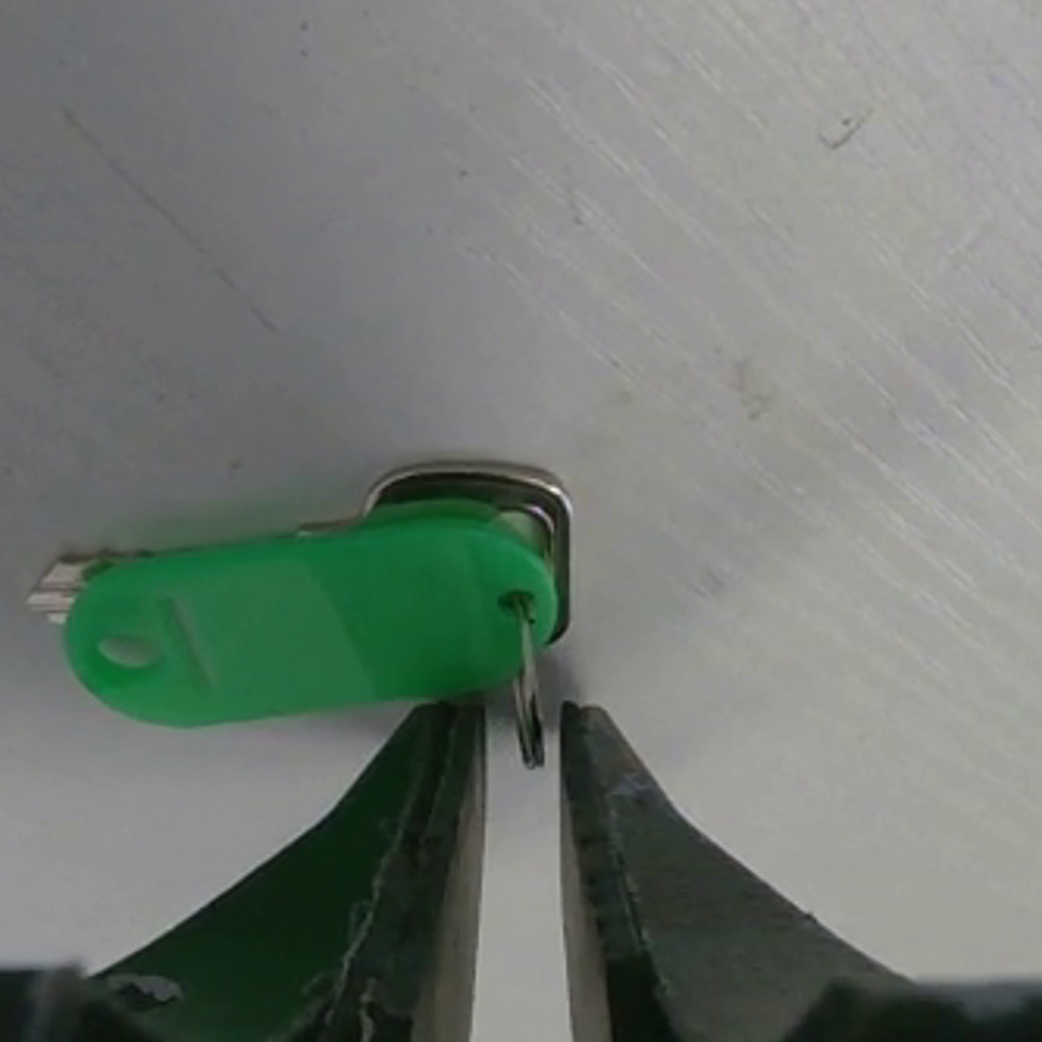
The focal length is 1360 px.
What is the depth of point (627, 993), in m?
0.072
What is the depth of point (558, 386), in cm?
11.7
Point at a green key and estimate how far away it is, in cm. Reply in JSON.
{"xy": [398, 605], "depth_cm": 12.8}
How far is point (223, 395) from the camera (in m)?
0.115
